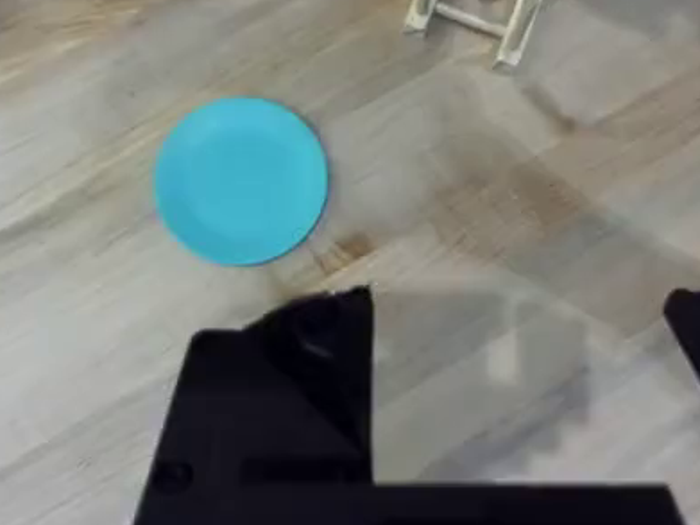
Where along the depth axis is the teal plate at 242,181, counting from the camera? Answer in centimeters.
Roughly 44 centimeters

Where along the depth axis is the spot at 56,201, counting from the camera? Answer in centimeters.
Roughly 44 centimeters

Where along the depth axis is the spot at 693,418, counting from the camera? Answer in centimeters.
Roughly 42 centimeters

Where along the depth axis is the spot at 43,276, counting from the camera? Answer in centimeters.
Roughly 44 centimeters

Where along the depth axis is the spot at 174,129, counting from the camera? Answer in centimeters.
Roughly 44 centimeters

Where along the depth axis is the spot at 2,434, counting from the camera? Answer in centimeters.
Roughly 42 centimeters

